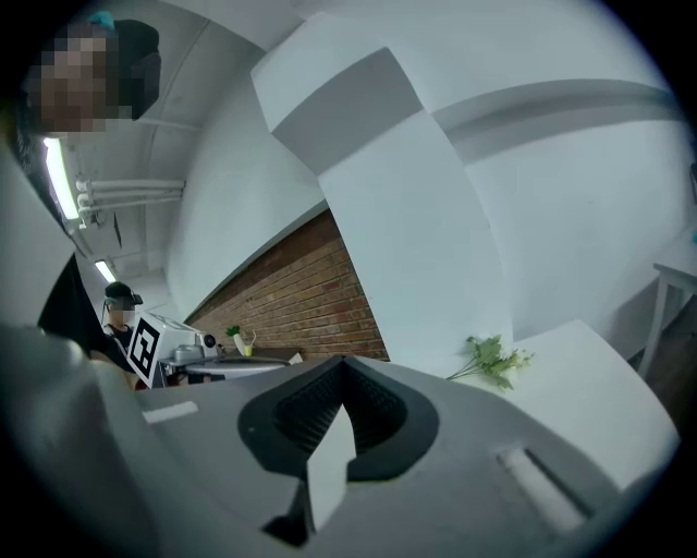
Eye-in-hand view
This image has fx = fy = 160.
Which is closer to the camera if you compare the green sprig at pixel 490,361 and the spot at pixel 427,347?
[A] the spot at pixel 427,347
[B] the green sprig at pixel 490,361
B
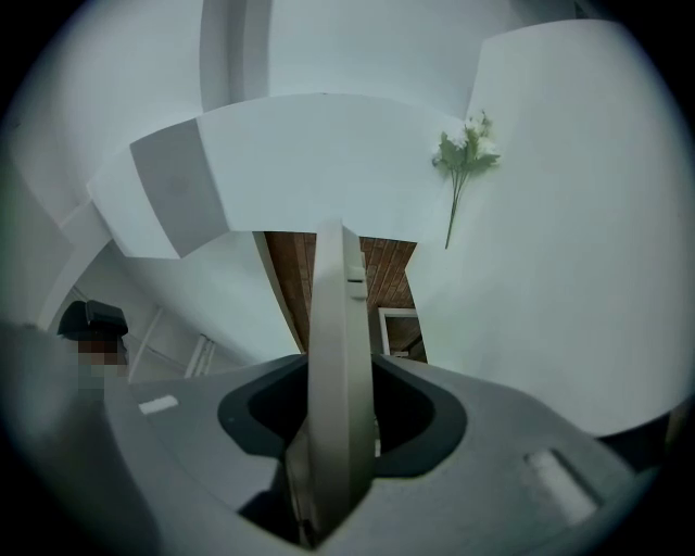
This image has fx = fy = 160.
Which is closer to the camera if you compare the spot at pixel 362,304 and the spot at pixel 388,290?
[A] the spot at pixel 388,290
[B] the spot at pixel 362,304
B
